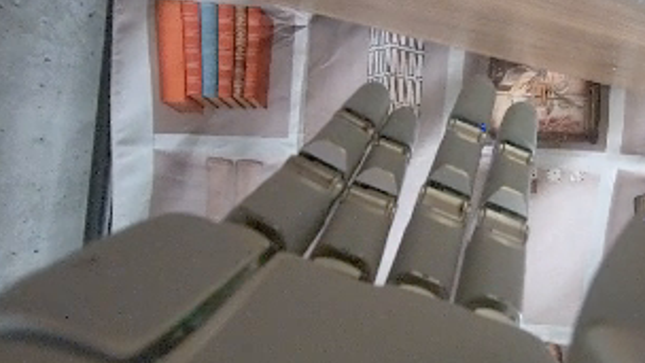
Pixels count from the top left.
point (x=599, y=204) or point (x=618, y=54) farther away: point (x=599, y=204)
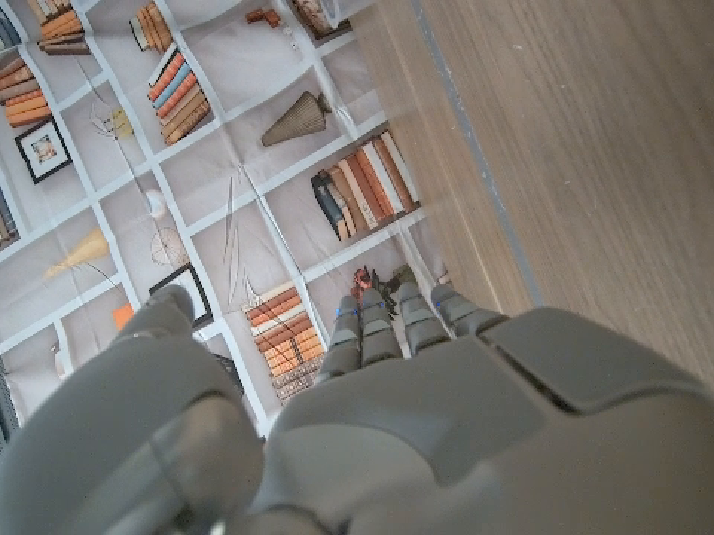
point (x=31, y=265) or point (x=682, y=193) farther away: point (x=31, y=265)
